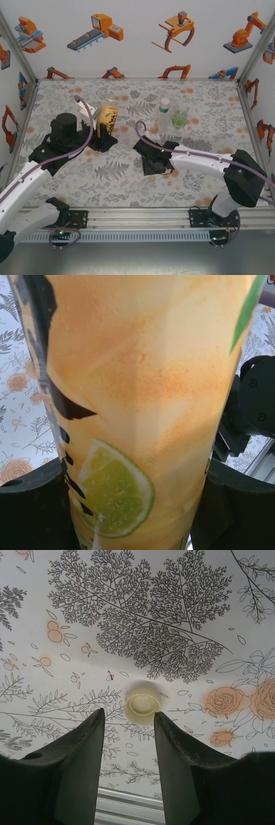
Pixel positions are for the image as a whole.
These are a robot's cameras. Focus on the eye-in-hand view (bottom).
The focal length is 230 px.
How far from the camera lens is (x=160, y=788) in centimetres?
24.1

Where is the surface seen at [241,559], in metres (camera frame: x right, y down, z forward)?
(0.062, -0.077, 0.135)

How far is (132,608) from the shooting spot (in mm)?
154

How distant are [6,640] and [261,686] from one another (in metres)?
0.201

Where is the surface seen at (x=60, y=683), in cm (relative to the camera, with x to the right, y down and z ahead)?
(-6.5, -0.4, 18.8)

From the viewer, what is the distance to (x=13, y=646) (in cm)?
17.5

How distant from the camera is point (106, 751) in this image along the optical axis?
0.728ft

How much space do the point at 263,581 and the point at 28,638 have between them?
167 millimetres

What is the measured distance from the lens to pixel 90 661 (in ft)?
0.577

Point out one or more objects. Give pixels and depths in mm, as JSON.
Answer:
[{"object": "pale yellow cap", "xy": [142, 702], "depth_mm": 188}]

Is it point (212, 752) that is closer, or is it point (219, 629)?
point (212, 752)

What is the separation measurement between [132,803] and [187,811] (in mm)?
214

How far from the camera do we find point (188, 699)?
18.5 cm

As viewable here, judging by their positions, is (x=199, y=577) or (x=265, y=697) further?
(x=265, y=697)

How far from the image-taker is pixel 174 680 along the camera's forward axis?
0.178 meters

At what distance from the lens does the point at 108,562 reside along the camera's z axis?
5.58 inches

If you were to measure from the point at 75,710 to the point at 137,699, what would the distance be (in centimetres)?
5.8

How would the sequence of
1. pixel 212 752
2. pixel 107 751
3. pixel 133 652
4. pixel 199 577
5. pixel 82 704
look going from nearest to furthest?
pixel 212 752
pixel 199 577
pixel 133 652
pixel 82 704
pixel 107 751
